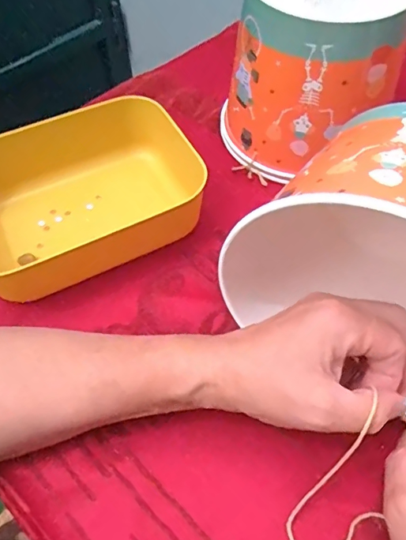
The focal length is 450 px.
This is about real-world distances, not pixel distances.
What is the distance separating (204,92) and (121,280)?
262 mm

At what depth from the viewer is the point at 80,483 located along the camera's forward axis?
0.938 feet

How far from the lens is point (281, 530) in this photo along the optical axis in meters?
0.266

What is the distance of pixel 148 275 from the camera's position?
1.197 ft

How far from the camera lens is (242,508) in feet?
0.895

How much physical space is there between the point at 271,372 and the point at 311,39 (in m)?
0.238

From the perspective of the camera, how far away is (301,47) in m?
0.330

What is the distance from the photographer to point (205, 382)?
25.9cm

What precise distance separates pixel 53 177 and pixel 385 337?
0.324 metres

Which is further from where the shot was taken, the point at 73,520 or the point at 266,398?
the point at 73,520

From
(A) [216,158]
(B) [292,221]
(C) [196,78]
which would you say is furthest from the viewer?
(C) [196,78]

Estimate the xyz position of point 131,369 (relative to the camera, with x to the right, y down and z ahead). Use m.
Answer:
(-0.041, 0.057, 0.265)

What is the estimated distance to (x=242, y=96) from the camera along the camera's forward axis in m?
0.393

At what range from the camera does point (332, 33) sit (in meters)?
0.316

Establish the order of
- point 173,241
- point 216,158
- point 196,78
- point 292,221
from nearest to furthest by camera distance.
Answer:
point 292,221, point 173,241, point 216,158, point 196,78

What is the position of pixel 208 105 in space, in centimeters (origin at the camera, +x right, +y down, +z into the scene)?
(0.6, -18.2, 49.7)

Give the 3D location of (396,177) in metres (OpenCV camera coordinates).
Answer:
(0.093, -0.045, 0.216)

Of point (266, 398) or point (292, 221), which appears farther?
point (292, 221)

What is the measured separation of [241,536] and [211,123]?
375mm

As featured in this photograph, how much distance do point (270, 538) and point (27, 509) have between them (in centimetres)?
14.9

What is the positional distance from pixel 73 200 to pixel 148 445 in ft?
0.749

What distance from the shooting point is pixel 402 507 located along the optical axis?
0.772 ft

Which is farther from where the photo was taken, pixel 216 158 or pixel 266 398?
pixel 216 158
